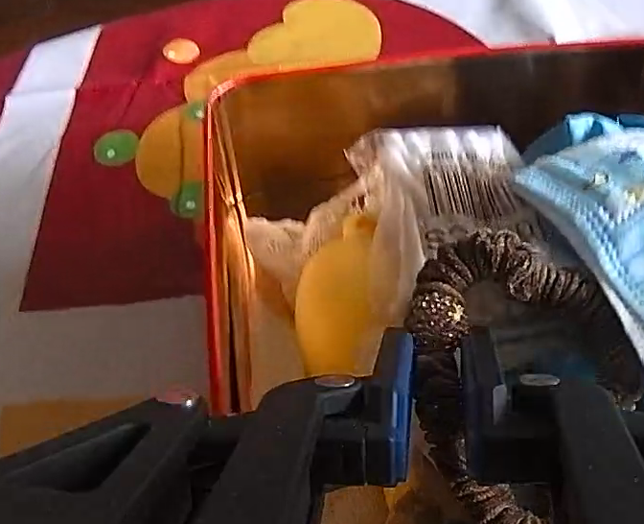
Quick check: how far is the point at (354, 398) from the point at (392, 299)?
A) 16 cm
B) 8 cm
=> B)
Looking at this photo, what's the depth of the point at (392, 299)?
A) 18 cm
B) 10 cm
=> A)
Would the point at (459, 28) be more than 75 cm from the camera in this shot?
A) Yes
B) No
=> B)
